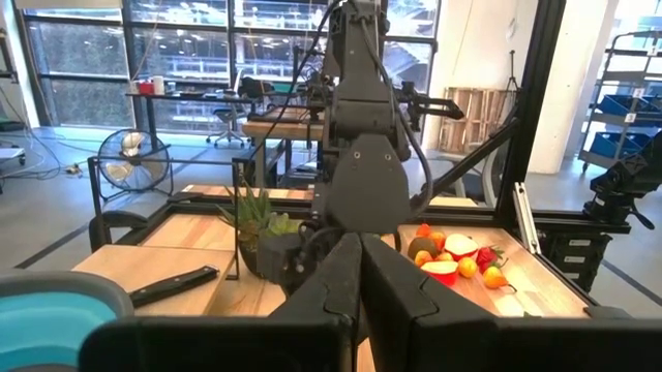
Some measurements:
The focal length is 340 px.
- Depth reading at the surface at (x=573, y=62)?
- Seen from the camera, the surface at (x=573, y=62) lies at a depth of 349 centimetres.
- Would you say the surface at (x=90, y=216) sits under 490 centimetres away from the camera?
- yes
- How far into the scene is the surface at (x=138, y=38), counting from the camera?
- The surface at (x=138, y=38) lies at roughly 395 centimetres from the camera.
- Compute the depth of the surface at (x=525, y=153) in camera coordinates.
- The surface at (x=525, y=153) has a depth from the camera of 68 centimetres.
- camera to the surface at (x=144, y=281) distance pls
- The surface at (x=144, y=281) has a depth from the camera of 41 centimetres.
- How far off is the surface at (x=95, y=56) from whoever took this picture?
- The surface at (x=95, y=56) sits 396 centimetres from the camera.
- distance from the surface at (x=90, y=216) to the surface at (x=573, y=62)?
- Going straight from the surface at (x=90, y=216) to the surface at (x=573, y=62) covers 474 centimetres.
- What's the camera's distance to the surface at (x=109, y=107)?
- The camera sees the surface at (x=109, y=107) at a depth of 411 centimetres.
